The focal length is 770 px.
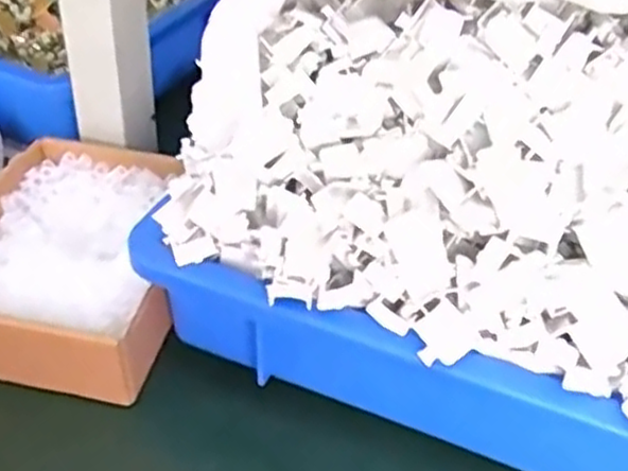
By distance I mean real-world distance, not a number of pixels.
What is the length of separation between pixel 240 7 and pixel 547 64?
164mm

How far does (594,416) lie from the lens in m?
0.333

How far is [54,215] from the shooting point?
0.496 meters

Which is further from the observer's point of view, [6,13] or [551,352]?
[6,13]

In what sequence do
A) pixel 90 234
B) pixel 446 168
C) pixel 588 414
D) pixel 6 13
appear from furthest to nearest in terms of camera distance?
pixel 6 13
pixel 90 234
pixel 446 168
pixel 588 414

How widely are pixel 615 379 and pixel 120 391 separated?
250mm

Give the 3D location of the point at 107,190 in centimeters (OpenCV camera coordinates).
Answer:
(-13.8, -3.0, 50.8)

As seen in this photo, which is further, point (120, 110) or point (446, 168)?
point (120, 110)

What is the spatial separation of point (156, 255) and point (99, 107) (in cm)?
16.9

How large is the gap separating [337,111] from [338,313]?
0.109 meters

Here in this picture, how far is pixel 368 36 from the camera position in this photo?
1.375 ft

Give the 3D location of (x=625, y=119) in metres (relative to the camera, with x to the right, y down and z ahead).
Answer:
(0.143, -0.053, 0.359)

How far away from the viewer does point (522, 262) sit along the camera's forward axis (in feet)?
1.131

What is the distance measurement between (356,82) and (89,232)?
0.664ft

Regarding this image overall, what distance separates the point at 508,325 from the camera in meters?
0.351

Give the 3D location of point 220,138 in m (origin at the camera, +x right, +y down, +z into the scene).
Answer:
(-0.052, -0.054, 0.426)

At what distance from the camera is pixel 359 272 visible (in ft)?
1.213

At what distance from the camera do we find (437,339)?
0.351 meters

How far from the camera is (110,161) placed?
1.704ft

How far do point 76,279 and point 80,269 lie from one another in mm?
12

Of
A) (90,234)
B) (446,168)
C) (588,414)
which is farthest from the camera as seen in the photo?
(90,234)

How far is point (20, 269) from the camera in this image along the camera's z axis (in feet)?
1.469
